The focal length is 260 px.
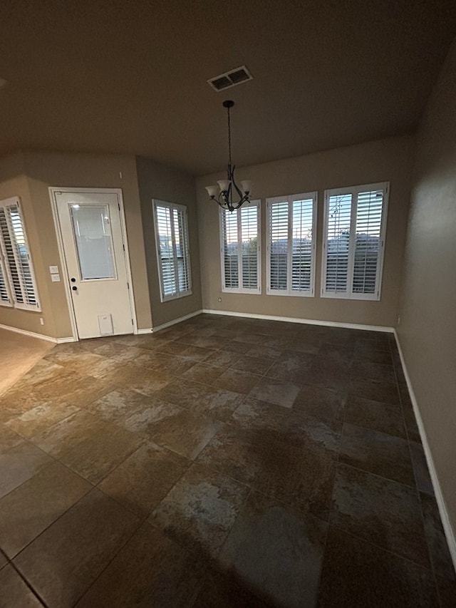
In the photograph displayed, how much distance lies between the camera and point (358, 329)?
14.7 feet

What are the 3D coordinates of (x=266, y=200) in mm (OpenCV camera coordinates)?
(725, -1930, 4863)

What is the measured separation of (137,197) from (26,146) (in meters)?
1.55

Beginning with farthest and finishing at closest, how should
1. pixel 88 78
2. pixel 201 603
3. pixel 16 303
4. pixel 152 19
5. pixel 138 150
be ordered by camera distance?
pixel 16 303, pixel 138 150, pixel 88 78, pixel 152 19, pixel 201 603

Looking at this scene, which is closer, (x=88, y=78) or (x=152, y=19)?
(x=152, y=19)

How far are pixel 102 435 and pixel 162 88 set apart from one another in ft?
10.5

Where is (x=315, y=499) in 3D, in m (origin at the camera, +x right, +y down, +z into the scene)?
(0.52, 1.16, 1.55)

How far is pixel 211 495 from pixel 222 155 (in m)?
4.55

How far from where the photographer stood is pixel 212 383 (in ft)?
9.52

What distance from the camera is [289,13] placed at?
1.76m

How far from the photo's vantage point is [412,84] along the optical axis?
8.36ft

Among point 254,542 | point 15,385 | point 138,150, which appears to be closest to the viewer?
point 254,542

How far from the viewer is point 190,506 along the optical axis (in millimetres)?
1527

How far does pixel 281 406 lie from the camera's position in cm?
244

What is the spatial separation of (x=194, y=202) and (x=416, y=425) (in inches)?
205

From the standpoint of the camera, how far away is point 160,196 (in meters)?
4.72

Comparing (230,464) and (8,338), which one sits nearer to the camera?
(230,464)

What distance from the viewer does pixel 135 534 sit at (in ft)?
4.52

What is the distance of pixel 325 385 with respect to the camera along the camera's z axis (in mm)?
2783

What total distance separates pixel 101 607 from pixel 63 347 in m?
3.76

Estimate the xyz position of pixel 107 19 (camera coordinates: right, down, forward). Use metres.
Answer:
(-0.81, -1.92, 1.76)

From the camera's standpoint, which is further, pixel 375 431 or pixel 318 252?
pixel 318 252

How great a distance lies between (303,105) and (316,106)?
15 cm
